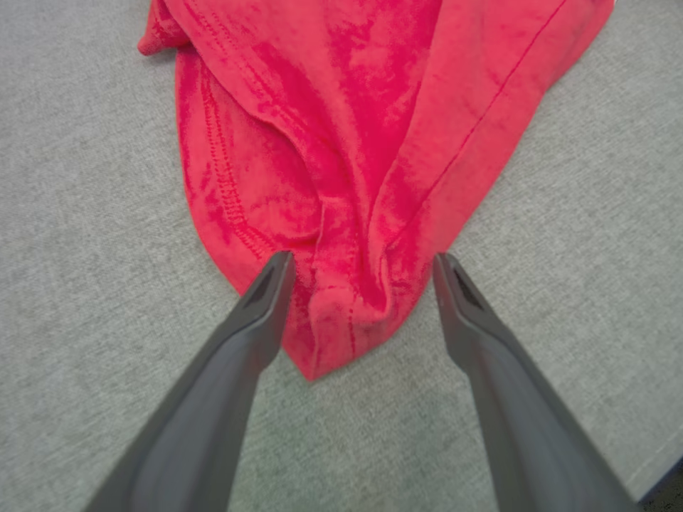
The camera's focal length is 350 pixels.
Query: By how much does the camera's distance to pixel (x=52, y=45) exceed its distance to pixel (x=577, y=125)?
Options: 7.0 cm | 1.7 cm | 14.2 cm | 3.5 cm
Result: 3.5 cm
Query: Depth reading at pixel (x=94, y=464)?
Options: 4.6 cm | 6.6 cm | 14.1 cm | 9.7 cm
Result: 9.7 cm
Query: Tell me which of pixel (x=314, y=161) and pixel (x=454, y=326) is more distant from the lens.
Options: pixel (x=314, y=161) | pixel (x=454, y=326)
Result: pixel (x=314, y=161)
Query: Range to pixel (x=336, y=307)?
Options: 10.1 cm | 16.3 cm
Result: 10.1 cm
